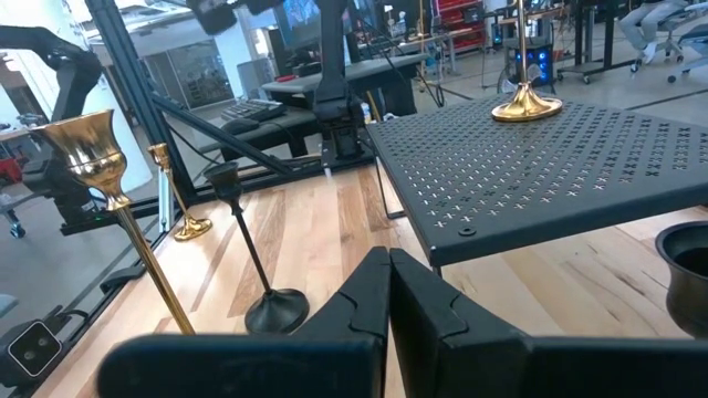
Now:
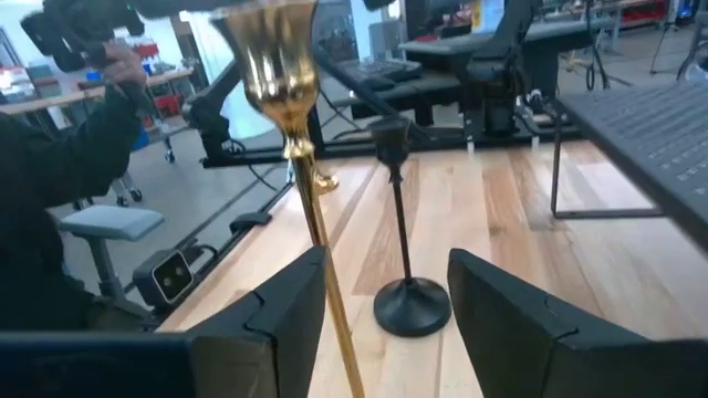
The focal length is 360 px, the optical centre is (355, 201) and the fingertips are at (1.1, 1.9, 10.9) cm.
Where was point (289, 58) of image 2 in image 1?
[98, 149]
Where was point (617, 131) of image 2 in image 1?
[394, 152]
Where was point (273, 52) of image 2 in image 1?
[84, 146]
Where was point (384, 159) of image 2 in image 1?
[223, 197]
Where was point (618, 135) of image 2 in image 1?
[393, 156]
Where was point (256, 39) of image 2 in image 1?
[69, 139]
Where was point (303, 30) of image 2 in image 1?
[106, 131]
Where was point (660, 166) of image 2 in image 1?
[408, 178]
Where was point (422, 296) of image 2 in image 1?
[283, 302]
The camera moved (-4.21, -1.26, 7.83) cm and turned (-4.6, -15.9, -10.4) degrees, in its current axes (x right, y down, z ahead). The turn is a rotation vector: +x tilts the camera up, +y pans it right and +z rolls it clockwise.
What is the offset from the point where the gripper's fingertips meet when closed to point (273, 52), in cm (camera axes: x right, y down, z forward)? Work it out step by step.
Same point in image 1: (84, 146)
Lens distortion: too large to triangulate
Depth by eye ≈ 10.1 cm
Right of the camera = (x - centre x) * depth / focal length = (273 - 355) * 10.1 / 360 = -2.3 cm
Down from the camera = (y - centre y) * depth / focal length = (52 - 201) * 10.1 / 360 = -4.2 cm
Offset = (right, down, depth) - fingertips = (-2.3, -4.2, 10.1) - (1.1, 1.9, 10.9) = (-3.4, -6.1, -0.8) cm
Is that point where the fingertips would close? no
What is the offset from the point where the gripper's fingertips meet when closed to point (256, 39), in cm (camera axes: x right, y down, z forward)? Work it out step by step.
Same point in image 1: (69, 139)
Lens distortion: small
Without the rotation = (69, 139) rotated by (4.6, 15.9, 10.4) degrees = (216, 84)
Shift in y = 84 - 39 = 45 px
Pixels from centre = 84 - 201 = -117 px
Depth = (focal length * move down - pixels from centre * move ahead) / shift = (360 * (-1.26) - (-117) * 7.83) / 45 = (-453.6 - (-916.11)) / 45 = 462.51 / 45 = 10.3 cm
Right of the camera = (x - centre x) * depth / focal length = (256 - 355) * 10.3 / 360 = -2.8 cm
Down from the camera = (y - centre y) * depth / focal length = (39 - 201) * 10.3 / 360 = -4.6 cm
Offset = (right, down, depth) - fingertips = (-2.8, -4.6, 10.3) - (1.1, 1.9, 10.9) = (-3.9, -6.5, -0.6) cm
Is that point where the fingertips would close? no
